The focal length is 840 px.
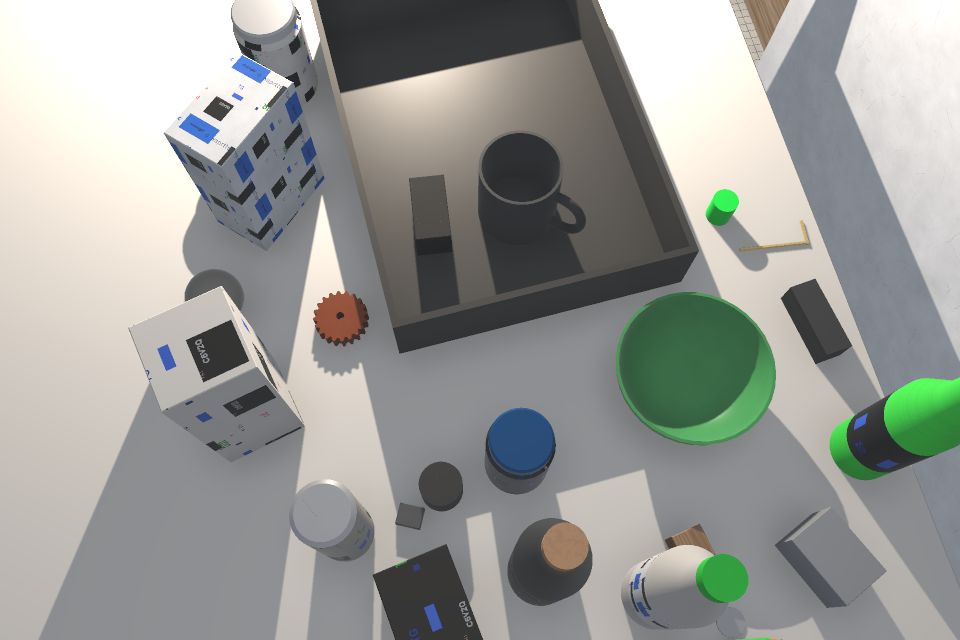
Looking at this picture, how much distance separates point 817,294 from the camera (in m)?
0.834

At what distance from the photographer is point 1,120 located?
93.4 cm

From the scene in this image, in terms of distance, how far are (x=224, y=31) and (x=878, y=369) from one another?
3.850ft

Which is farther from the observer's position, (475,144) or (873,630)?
(475,144)

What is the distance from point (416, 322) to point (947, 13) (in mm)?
864

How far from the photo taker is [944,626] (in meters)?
0.753

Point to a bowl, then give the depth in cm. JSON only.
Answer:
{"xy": [695, 368], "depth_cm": 83.3}

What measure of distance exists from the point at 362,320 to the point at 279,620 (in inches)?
11.36

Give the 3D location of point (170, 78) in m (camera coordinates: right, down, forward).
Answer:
(-0.353, -0.275, 0.955)

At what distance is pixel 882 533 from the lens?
2.563ft

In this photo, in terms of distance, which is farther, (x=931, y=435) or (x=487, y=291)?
(x=487, y=291)

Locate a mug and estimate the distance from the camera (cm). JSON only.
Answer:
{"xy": [523, 179], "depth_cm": 90.4}

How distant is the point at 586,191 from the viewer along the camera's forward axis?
0.904 m

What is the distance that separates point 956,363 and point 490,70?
0.822m

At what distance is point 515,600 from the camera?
758mm

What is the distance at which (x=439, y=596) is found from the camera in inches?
27.06

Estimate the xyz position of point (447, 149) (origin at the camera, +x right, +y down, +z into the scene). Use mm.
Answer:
(-36, -187, 921)

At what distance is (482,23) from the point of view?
98.2 centimetres

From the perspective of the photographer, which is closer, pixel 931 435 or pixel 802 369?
pixel 931 435
